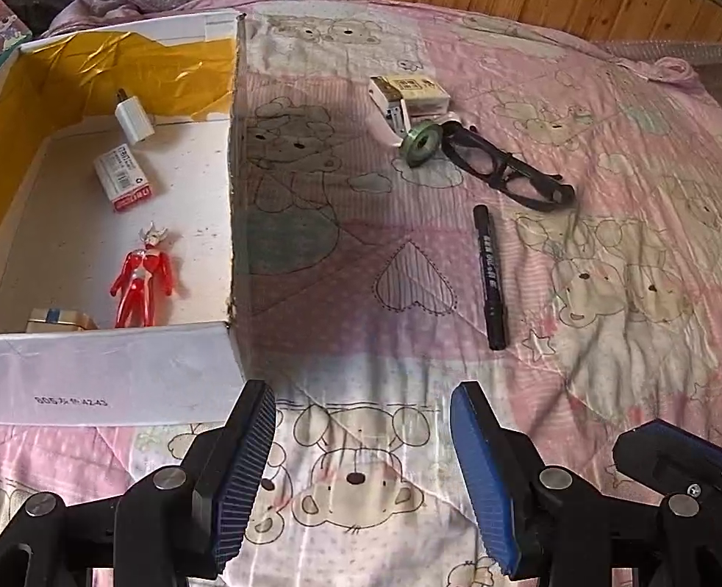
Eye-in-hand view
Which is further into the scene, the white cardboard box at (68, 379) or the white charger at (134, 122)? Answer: white charger
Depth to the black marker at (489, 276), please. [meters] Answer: 0.345
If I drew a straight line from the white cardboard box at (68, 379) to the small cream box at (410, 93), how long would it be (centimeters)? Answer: 41.4
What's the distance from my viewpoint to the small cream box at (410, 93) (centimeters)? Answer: 44.6
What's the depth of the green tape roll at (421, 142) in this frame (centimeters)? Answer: 40.7
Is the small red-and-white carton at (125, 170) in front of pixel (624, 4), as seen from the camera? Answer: Yes.
